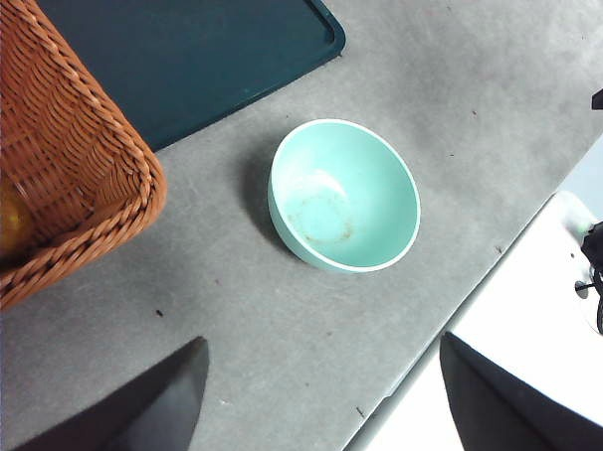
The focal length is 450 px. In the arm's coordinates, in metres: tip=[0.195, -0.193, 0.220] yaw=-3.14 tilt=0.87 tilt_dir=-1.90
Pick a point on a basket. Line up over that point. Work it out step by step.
Basket: at (90, 181)
Spot straight below the gripper: (214, 411)
Error right in the image ≈ -0.096 m
Error up in the image ≈ 0.130 m
Image right, in the arm's axes = (cos(yaw), sin(yaw)) = (cos(-3.14), sin(-3.14)) = (-1.000, -0.002)
Image up, in the arm's axes = (-sin(yaw), cos(yaw)) = (0.002, -1.000)
Move = error right · image right + error up · image up = -0.096 · (-1.000, -0.002) + 0.130 · (0.002, -1.000) = (0.096, -0.130) m
Goal = tip + move = (0.195, -0.193) + (0.096, -0.130) = (0.291, -0.323) m
Length of the move = √(0.096² + (-0.130)²) = 0.162 m
Lined up already (within 0.02 m)? 0.162 ≥ 0.02, so no
